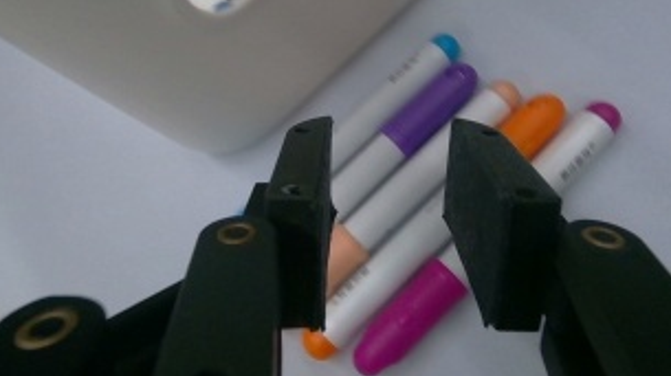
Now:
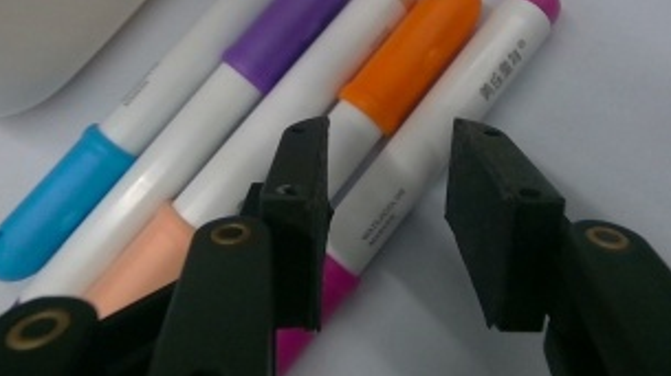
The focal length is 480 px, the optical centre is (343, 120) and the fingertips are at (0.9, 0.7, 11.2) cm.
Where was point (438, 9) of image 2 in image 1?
[534, 113]
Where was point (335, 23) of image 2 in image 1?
[460, 114]
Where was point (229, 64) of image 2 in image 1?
[385, 134]
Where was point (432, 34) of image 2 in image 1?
[528, 130]
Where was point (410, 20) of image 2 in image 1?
[513, 119]
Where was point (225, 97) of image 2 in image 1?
[381, 157]
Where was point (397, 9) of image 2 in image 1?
[504, 110]
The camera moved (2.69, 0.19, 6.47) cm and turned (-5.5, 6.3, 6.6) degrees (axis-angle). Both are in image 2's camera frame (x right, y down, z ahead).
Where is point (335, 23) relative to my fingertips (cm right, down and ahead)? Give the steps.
Same point in image 1: (460, 114)
Lens distortion: small
With the camera's turn undone = (460, 114) rotated by (5.5, -6.3, -6.6) degrees = (402, 58)
Parallax in x = 402 - 335 = 67 px
Pixels from centre = 402 - 343 = 59 px
Depth = (focal length * move right - pixels from centre * move ahead) / parallax = (480 * 2.69 - 59 * 6.47) / 67 = (1291.2 - 381.73) / 67 = 909.47 / 67 = 13.6 cm
Right of the camera = (x - centre x) * depth / focal length = (335 - 343) * 13.6 / 480 = -0.2 cm
Down from the camera = (y - centre y) * depth / focal length = (23 - 120) * 13.6 / 480 = -2.7 cm
From the fingertips = (right, down, depth) - fingertips = (-0.2, -2.7, 13.6) - (0.9, 0.7, 11.2) = (-1.1, -3.4, 2.4) cm
Between the fingers? no
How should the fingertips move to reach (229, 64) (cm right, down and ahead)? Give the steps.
Same point in image 1: (385, 134)
Lens distortion: small
With the camera's turn undone = (385, 134) rotated by (5.5, -6.3, -6.6) degrees = (331, 86)
Parallax in x = 331 - 229 = 102 px
Pixels from centre = 331 - 343 = -12 px
Depth = (focal length * move right - pixels from centre * move ahead) / parallax = (480 * 2.69 - (-12) * 6.47) / 102 = (1291.2 - (-77.64)) / 102 = 1368.84 / 102 = 13.4 cm
Right of the camera = (x - centre x) * depth / focal length = (229 - 343) * 13.4 / 480 = -3.2 cm
Down from the camera = (y - centre y) * depth / focal length = (64 - 120) * 13.4 / 480 = -1.6 cm
From the fingertips = (right, down, depth) - fingertips = (-3.2, -1.6, 13.4) - (0.9, 0.7, 11.2) = (-4.1, -2.3, 2.2) cm
Between the fingers? no
